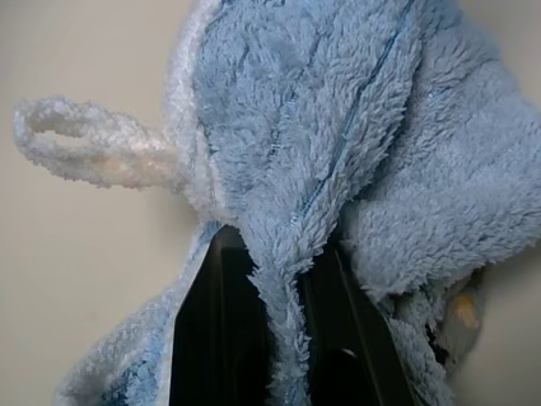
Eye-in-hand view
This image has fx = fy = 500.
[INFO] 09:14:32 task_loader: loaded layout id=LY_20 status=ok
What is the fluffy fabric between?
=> Part of the fluffy fabric is between the two black gripper fingers.
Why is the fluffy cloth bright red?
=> It isn't red; it's light blue.
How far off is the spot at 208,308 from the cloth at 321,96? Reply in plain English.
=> Approximately 5.4cm.
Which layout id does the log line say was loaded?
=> LY_20
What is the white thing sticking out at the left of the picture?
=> It is a fuzzy white loop attached to the edge of the cloth.
